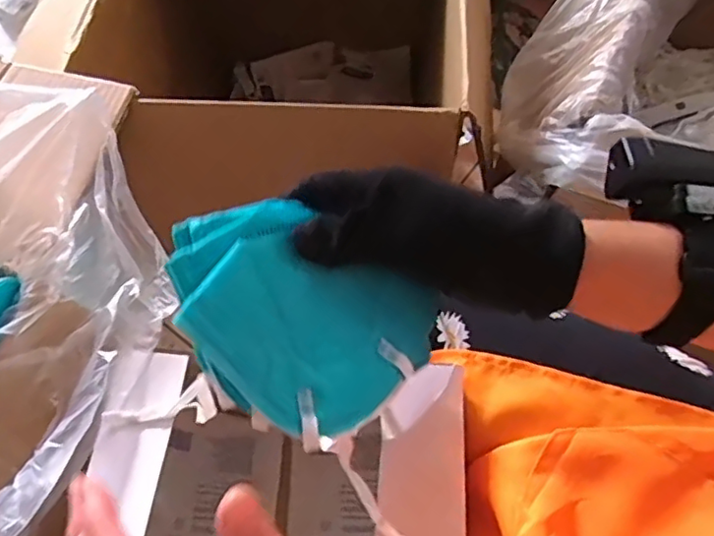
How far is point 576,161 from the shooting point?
54.9 centimetres

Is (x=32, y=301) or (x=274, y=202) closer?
(x=274, y=202)

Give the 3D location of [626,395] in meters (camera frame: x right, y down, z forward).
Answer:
(0.181, 0.085, 0.420)

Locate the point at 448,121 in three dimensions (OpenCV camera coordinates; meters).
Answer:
(0.082, -0.132, 0.533)

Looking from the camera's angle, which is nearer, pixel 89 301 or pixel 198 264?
pixel 198 264

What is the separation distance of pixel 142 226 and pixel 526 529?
0.370 metres

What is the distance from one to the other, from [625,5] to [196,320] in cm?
58.7

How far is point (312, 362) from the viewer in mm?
295

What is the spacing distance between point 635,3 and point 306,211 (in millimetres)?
506

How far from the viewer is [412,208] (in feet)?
1.002

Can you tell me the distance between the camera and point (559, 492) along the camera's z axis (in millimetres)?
405

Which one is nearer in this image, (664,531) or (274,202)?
(274,202)

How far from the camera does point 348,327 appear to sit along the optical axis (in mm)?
305

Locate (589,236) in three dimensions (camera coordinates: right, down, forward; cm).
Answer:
(11.6, -1.6, 30.8)

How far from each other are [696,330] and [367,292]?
0.173 m

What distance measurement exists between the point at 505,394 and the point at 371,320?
0.181 metres

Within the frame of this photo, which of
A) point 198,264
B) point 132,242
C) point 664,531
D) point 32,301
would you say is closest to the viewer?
point 198,264

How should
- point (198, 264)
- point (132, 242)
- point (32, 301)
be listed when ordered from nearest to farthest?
point (198, 264)
point (32, 301)
point (132, 242)

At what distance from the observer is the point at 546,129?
1.949 feet

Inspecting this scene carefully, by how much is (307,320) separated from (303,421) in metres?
0.049

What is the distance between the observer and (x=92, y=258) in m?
0.483

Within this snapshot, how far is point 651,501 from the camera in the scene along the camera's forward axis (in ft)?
1.281

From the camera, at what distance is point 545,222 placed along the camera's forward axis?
307mm
